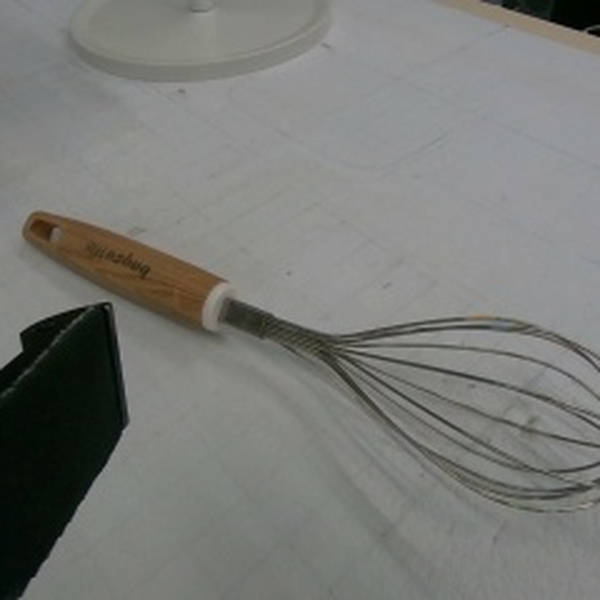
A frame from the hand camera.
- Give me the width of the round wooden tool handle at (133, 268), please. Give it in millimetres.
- 21 millimetres
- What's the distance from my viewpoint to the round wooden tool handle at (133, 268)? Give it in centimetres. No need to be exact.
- 22 centimetres
